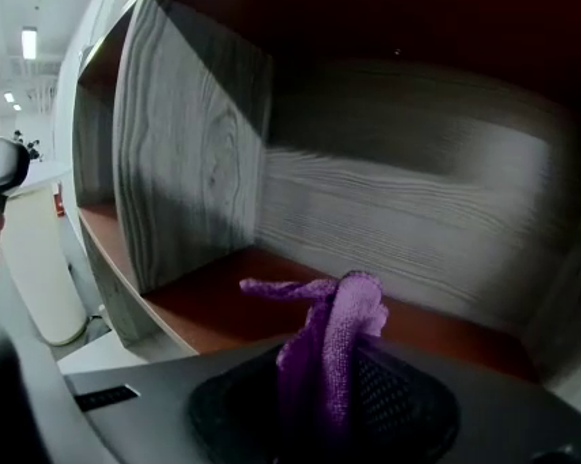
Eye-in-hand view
The surface at (343,127) and the shelf at (434,221) are 11.1 centimetres apart.
The distance between the lens and the shelf at (434,221) is 13.8 centimetres.
The surface at (370,181) has a depth from the camera of 16.1 centimetres.
The surface at (455,159) and the surface at (161,280) differ in depth, and the closer of them is the surface at (455,159).
The depth of the surface at (237,336) is 12.1 centimetres.
